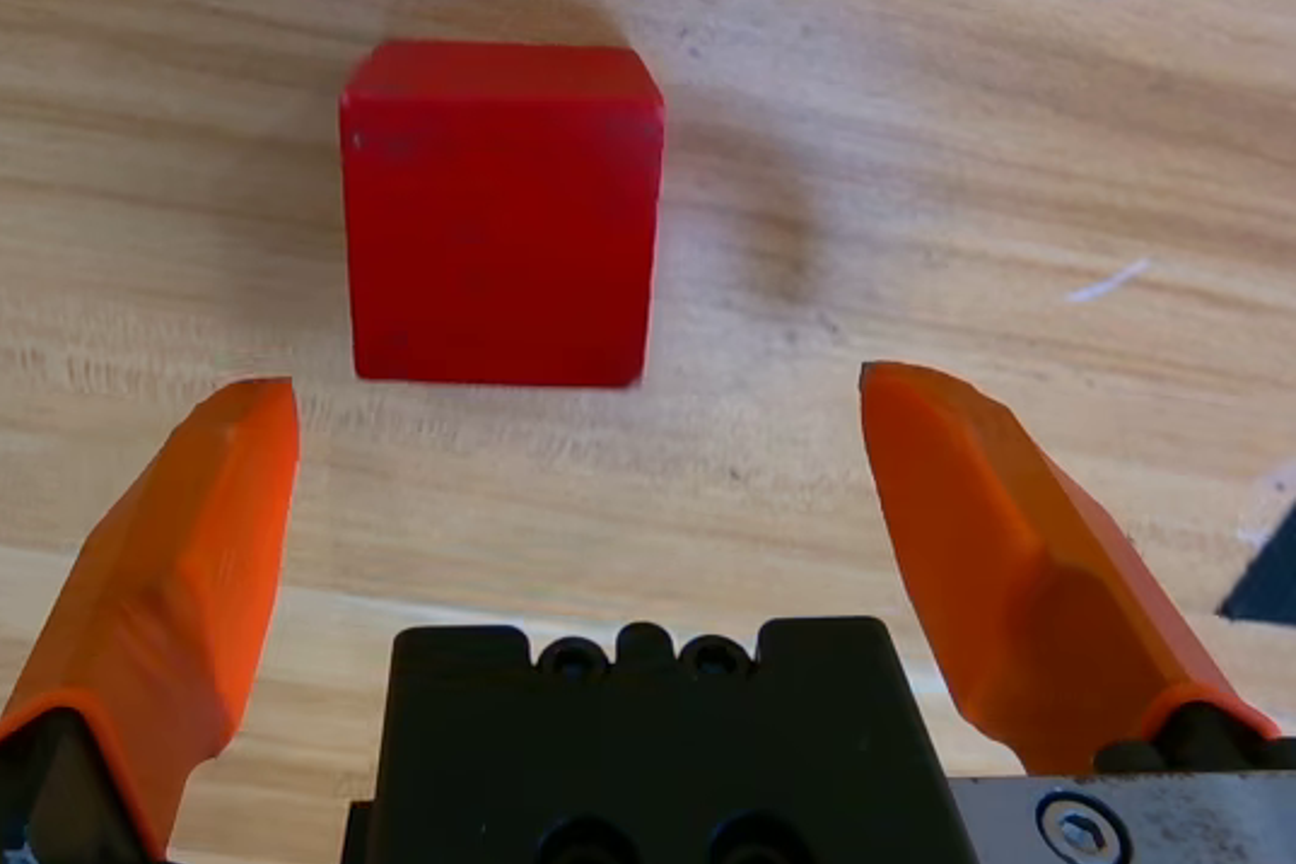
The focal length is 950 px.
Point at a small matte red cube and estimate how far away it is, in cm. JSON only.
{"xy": [500, 162], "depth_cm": 11.7}
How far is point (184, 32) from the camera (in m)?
0.149
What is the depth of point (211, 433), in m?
0.117
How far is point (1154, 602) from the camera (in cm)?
8.9
